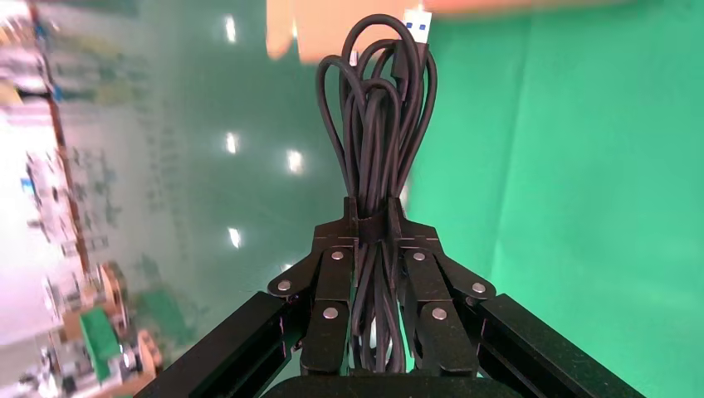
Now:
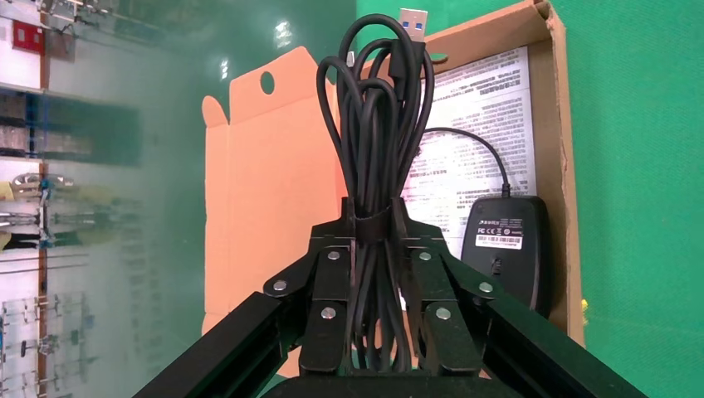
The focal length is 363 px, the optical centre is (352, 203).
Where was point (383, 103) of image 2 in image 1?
moved
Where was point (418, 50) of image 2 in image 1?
moved
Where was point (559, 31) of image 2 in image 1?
out of view
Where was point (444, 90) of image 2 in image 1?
out of view
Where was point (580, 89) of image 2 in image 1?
out of view
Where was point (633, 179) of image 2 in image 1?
out of view
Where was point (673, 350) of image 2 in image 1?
out of view
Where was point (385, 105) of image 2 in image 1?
moved
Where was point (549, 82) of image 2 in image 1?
out of view
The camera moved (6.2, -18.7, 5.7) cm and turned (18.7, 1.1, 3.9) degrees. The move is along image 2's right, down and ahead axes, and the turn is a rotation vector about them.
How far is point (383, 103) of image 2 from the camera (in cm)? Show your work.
In image 1: it moved, so can't triangulate
Depth ≈ 14.9 cm
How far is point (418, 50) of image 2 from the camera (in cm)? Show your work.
In image 1: it moved, so can't triangulate
Depth ≈ 15.0 cm
